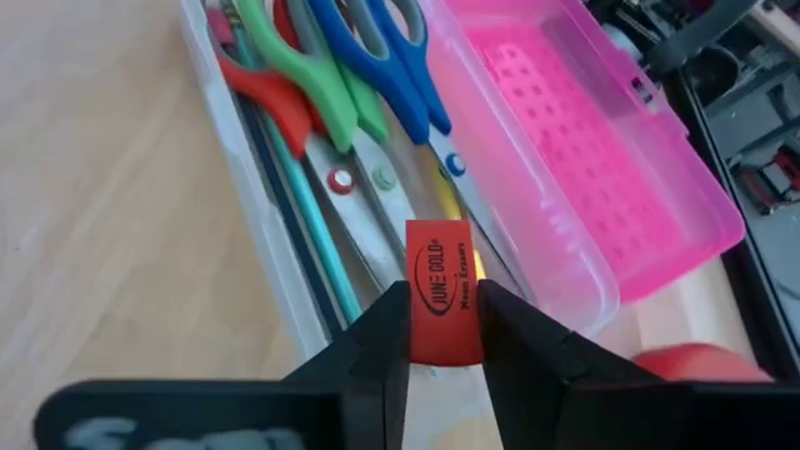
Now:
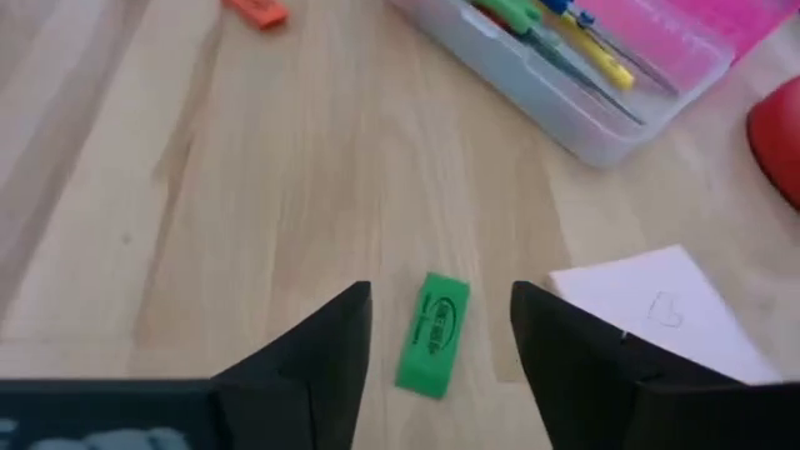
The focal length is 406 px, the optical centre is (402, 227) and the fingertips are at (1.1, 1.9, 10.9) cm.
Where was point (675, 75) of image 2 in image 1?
[546, 293]
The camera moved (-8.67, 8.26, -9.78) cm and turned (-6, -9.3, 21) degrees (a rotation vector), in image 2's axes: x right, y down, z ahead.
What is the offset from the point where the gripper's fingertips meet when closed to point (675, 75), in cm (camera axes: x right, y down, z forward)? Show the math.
Same point in image 1: (546, 293)
Lens distortion: small
Without the rotation = (546, 293) rotated by (6, 9.3, -21) degrees = (631, 182)
Shift in y = 182 - 75 = 107 px
Pixels from centre = 182 - 227 = -45 px
Depth = (focal length × move down - pixels from centre × move ahead) / shift = (406 × 8.26 - (-45) × (-9.78)) / 107 = (3353.56 - 440.1) / 107 = 2913.46 / 107 = 27.2 cm
Right of the camera ≈ 18.6 cm
Down from the camera ≈ -10.3 cm
From the fingertips = (right, down, depth) - fingertips = (18.6, -10.3, 27.2) - (1.1, 1.9, 10.9) = (17.5, -12.2, 16.3) cm
Between the fingers? no
